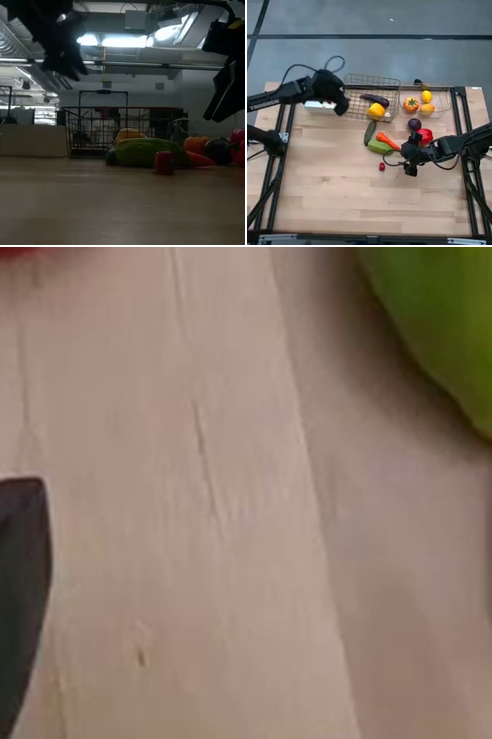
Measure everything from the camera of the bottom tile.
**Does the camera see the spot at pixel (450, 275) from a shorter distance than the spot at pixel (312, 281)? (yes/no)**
Yes.

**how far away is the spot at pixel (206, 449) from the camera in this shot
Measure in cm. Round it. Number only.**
19

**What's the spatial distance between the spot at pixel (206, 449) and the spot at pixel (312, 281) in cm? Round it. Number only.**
4

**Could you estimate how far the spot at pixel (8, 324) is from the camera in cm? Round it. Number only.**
19

